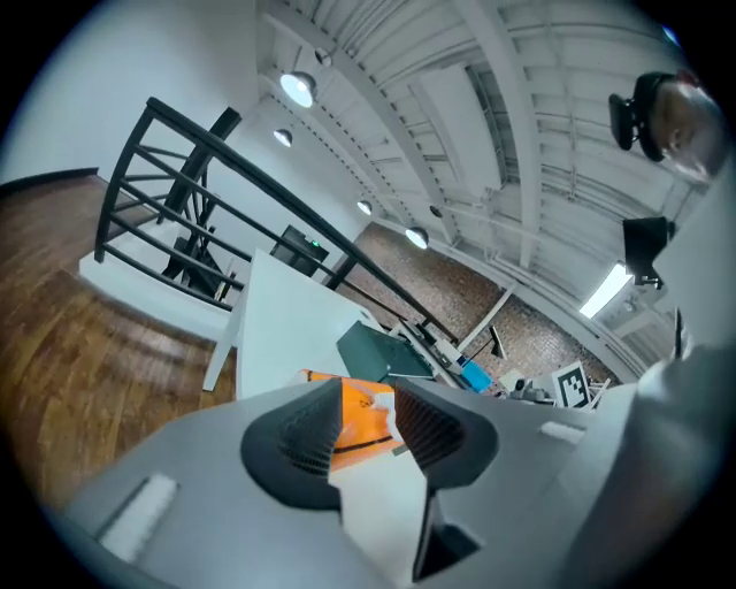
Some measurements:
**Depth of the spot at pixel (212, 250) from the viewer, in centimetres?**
It's about 308.4 cm away.

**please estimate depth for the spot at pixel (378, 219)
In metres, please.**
It's about 5.705 m away.

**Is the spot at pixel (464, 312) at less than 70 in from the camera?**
No

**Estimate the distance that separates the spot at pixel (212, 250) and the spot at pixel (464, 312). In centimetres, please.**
Best guess: 560.9 cm.

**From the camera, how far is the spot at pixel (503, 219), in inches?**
84.1 in from the camera.

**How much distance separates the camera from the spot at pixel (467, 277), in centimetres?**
Around 339.9 cm.

